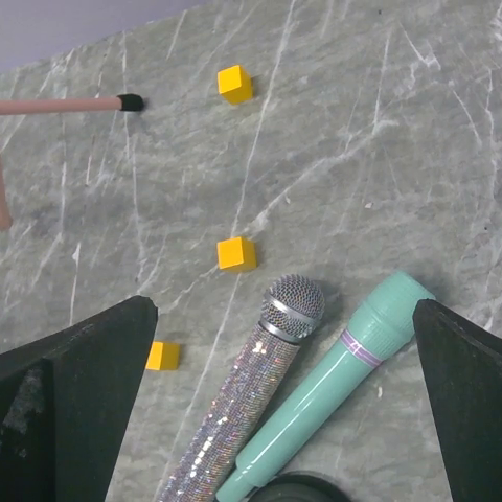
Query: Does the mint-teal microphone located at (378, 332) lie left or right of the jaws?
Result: Right
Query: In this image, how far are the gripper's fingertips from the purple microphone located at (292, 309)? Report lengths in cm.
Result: 19.7 cm
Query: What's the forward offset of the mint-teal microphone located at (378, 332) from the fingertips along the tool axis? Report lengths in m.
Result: 0.082 m
